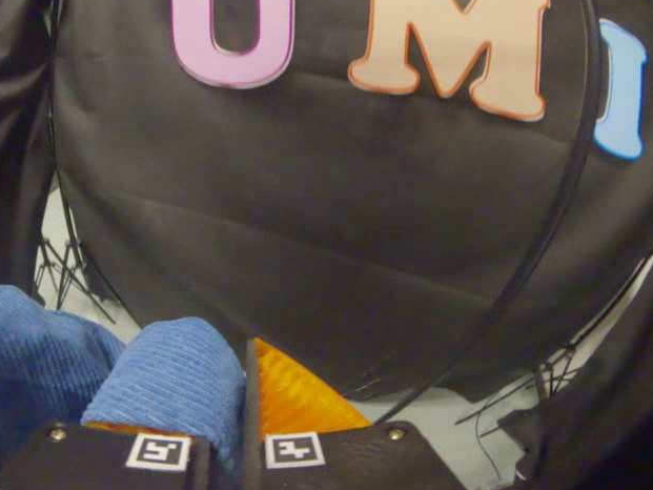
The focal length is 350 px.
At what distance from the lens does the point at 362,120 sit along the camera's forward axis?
0.50 m

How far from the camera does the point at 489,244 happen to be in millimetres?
571

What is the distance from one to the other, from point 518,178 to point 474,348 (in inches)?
18.48

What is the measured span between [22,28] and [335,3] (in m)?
0.69

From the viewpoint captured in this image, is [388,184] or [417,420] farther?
[417,420]

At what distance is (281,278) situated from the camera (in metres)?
0.67

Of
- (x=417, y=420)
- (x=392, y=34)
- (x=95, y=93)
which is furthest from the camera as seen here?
(x=417, y=420)

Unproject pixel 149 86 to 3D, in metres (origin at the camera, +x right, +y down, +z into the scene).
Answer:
(-0.330, -0.353, 0.515)

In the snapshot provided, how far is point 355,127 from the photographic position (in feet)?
1.68

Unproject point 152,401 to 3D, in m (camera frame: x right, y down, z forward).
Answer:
(-0.048, 0.057, 0.082)

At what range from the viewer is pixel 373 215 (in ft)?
1.89

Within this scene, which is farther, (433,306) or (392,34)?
(433,306)

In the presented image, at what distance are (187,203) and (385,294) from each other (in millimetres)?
449

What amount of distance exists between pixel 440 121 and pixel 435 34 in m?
0.16

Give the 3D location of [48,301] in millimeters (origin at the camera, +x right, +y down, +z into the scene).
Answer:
(-915, 259, 836)

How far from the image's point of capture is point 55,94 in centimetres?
52.7

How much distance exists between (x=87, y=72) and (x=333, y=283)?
763 mm

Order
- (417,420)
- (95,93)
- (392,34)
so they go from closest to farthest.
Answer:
(392,34) < (95,93) < (417,420)

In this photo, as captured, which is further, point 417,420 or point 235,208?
point 417,420

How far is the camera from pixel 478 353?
75.3 cm

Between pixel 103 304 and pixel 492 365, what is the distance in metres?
1.21

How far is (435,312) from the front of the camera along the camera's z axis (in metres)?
0.67

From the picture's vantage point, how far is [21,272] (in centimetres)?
59.9
